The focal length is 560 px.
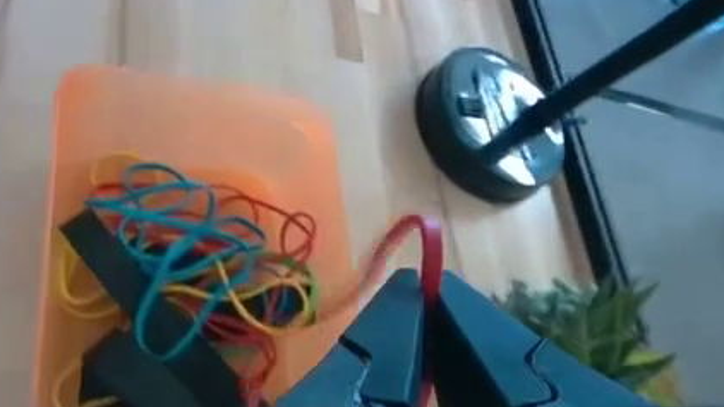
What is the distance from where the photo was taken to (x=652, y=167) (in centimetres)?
215.0

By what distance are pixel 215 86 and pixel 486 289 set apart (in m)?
0.224

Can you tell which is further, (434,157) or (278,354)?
(434,157)

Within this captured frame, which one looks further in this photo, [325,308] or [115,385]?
[325,308]

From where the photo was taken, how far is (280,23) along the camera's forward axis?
39.2cm

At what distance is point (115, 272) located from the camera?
0.244 meters

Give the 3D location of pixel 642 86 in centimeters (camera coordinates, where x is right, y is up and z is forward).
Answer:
(122.4, 50.9, 237.9)

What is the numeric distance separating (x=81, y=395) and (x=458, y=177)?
0.884ft

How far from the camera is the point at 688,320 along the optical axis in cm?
185.9

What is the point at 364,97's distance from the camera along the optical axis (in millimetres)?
403

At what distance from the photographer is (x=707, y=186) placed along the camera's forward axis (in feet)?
7.492

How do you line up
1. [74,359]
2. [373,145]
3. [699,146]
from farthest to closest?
[699,146] → [373,145] → [74,359]

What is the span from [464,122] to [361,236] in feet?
0.382

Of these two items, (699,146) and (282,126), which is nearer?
(282,126)

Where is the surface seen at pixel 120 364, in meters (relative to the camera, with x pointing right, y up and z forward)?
(-0.100, -0.067, 0.236)

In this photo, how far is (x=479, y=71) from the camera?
427 millimetres

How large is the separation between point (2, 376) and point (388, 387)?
240 millimetres

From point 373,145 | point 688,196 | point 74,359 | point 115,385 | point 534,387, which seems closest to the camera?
point 534,387

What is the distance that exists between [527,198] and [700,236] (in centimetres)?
204.8

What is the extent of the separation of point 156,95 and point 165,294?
91 mm

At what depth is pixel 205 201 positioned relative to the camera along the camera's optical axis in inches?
12.25

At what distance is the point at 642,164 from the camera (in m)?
2.129

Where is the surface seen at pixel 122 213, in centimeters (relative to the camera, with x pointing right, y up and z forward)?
(-11.1, -0.5, 26.3)
